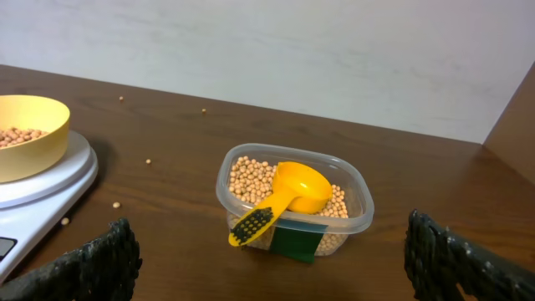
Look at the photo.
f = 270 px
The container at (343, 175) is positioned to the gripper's right.
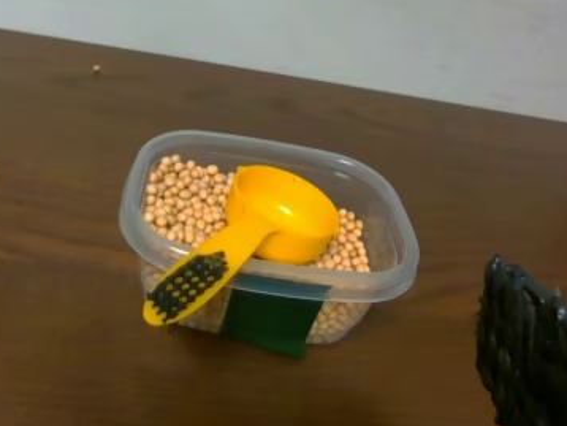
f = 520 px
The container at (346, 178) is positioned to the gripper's right.
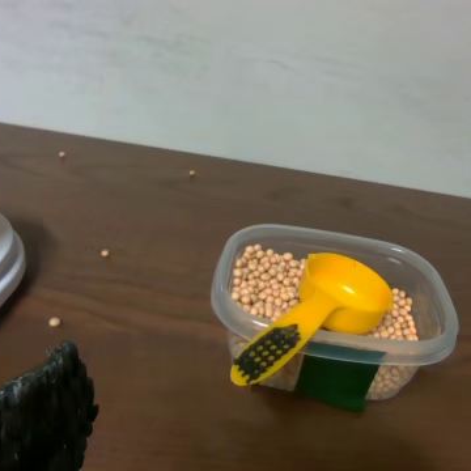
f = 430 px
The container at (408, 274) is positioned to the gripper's right.
